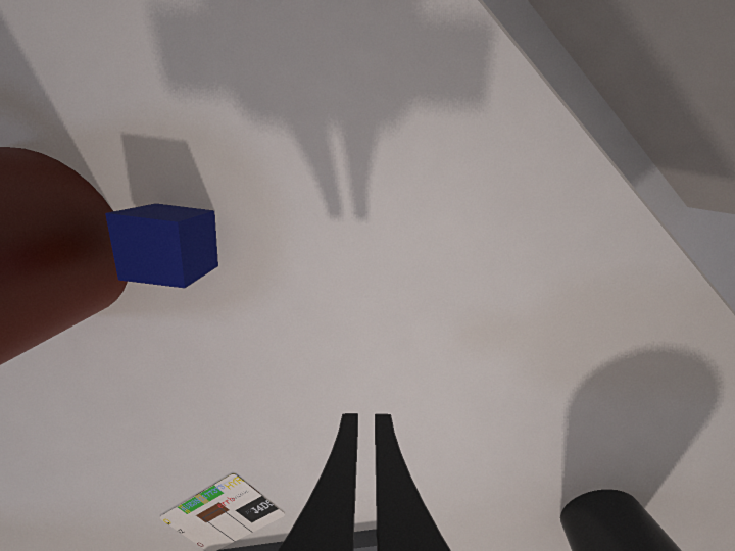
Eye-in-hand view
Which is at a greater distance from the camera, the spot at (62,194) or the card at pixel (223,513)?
the card at pixel (223,513)
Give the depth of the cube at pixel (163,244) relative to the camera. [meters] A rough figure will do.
0.12 m
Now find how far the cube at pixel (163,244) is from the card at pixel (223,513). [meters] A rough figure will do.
0.22 m
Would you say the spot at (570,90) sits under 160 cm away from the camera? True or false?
true
